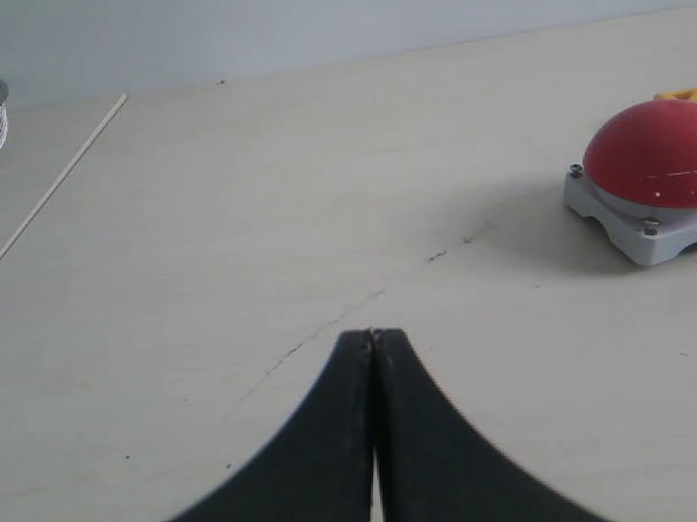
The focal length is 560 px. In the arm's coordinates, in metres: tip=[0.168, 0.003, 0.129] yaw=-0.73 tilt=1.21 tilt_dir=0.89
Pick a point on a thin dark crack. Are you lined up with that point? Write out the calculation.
Thin dark crack: at (295, 349)
Where the gripper would land if lowered vertically: below the picture
Gap right in the picture ≈ -0.066 m
Gap up in the picture ≈ 0.130 m
Picture right, in the arm's axes = (cos(yaw), sin(yaw)) = (cos(-0.73), sin(-0.73)) = (0.745, -0.667)
Picture up, in the arm's axes = (-sin(yaw), cos(yaw)) = (0.667, 0.745)
Move = gap right · picture right + gap up · picture up = -0.066 · (0.745, -0.667) + 0.130 · (0.667, 0.745) = (0.038, 0.141) m
Goal = tip + move = (0.168, 0.003) + (0.038, 0.141) = (0.206, 0.144) m
Distance to move = √(0.038² + 0.141²) = 0.146 m
Lined up (within 0.02 m)? 0.146 ≥ 0.02, so no
